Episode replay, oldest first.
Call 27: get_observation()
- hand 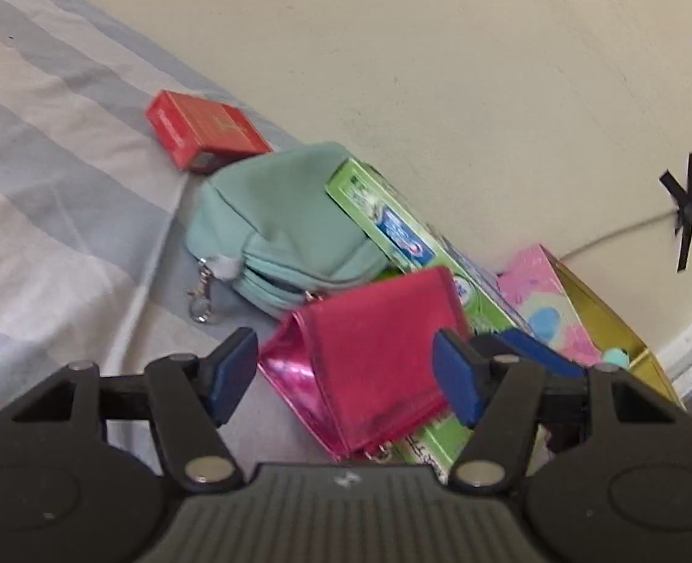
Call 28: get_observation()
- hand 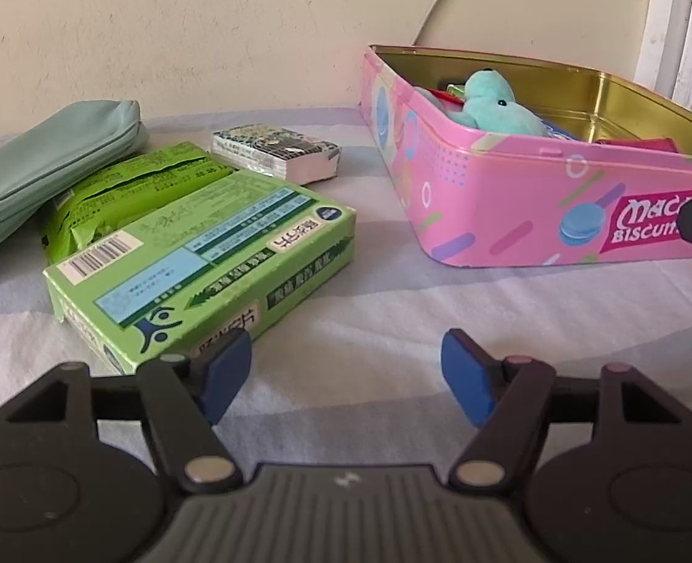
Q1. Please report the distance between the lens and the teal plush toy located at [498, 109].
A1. 10.6 inches

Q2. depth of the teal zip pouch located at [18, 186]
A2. 7.9 inches

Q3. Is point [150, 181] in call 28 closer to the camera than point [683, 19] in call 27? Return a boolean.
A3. True

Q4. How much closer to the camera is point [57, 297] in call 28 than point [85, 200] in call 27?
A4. 1.6 inches

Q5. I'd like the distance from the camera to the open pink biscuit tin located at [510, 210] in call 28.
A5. 8.2 inches

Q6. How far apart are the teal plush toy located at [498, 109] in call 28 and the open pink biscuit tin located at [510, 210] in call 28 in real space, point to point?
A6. 3.9 inches

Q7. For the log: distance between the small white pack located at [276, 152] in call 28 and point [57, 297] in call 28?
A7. 6.2 inches

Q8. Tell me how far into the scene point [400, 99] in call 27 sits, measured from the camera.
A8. 17.2 inches

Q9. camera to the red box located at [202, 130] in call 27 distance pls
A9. 10.6 inches

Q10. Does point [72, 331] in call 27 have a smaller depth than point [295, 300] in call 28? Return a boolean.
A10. True

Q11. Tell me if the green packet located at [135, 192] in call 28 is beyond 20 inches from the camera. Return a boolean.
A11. False

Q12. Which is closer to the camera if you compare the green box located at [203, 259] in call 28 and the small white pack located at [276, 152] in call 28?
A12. The green box

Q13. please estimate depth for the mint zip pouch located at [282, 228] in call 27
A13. 9.3 inches

